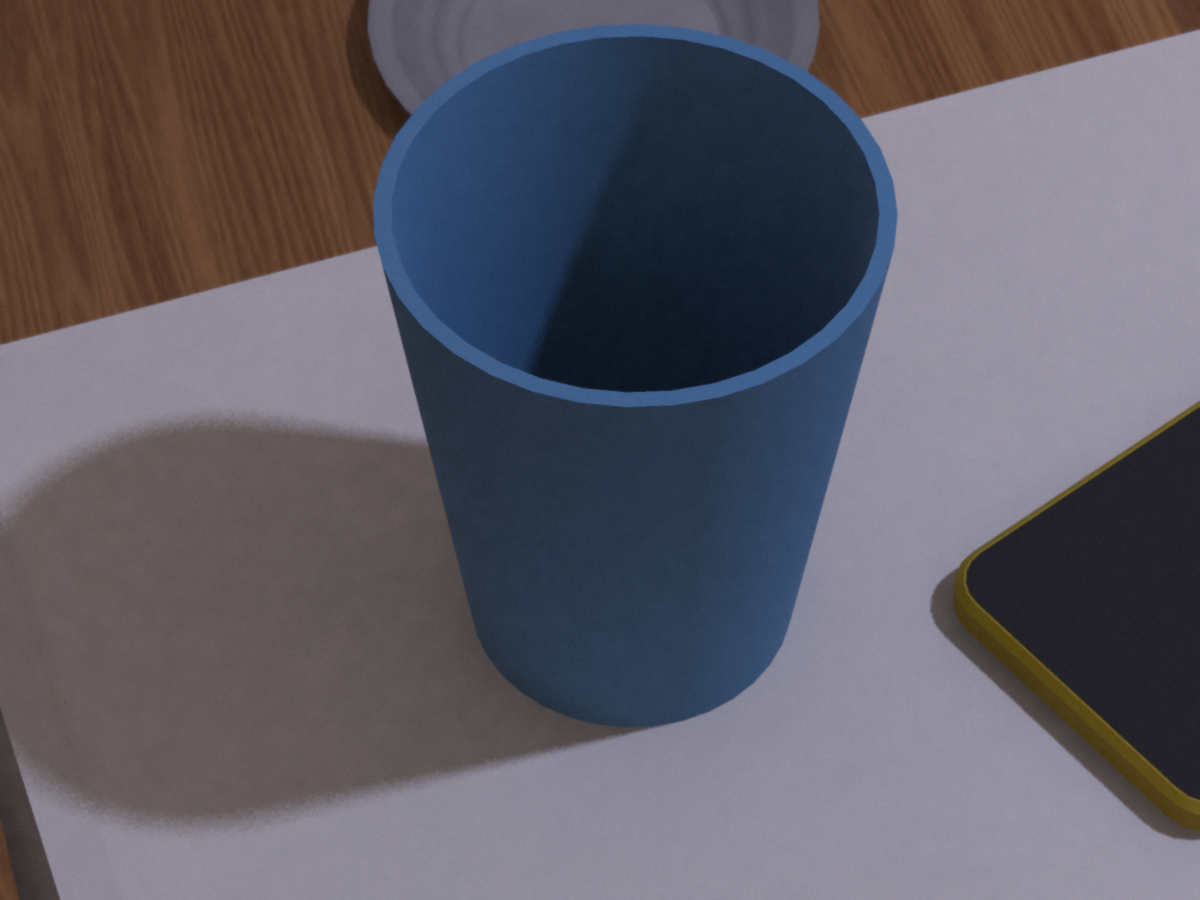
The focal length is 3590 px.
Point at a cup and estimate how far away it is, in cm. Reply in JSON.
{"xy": [634, 281], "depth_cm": 65.4}
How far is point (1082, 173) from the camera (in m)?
0.742
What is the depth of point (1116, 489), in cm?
67.8
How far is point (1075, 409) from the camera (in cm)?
70.1
